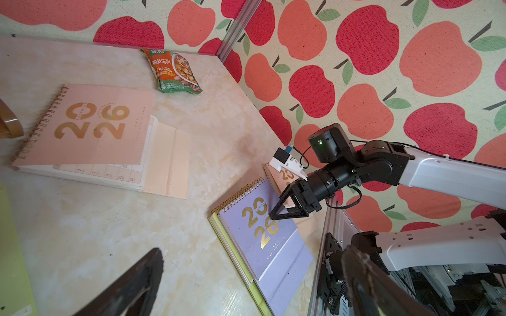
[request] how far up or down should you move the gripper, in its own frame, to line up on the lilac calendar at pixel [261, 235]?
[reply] down: 21.3 centimeters
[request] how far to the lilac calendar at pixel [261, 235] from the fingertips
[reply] 28.7 centimeters
